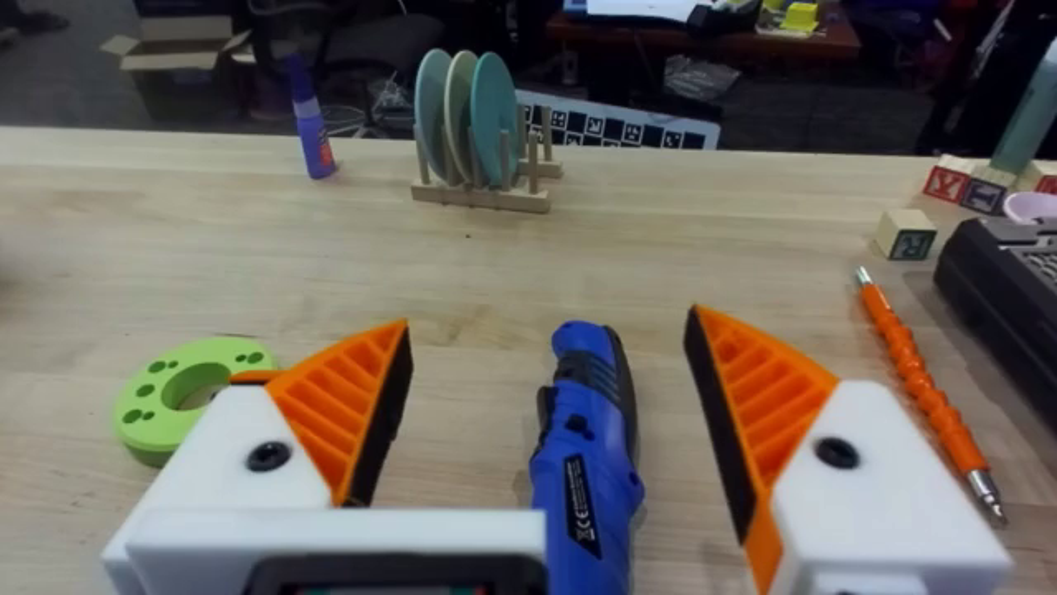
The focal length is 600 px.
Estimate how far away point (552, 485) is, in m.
0.281
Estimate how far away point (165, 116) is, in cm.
310.7
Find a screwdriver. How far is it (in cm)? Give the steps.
Position in the image: (582, 447)
Edges: (530, 464), (637, 454)
Apparent span = sqrt((637 - 530)^2 + (464 - 454)^2) = 107 px
Real span ≈ 5.5 cm
Distance = focal length * real span / apparent span = 600 * 5.5 / 107 = 30.8 cm
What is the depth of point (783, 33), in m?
1.304
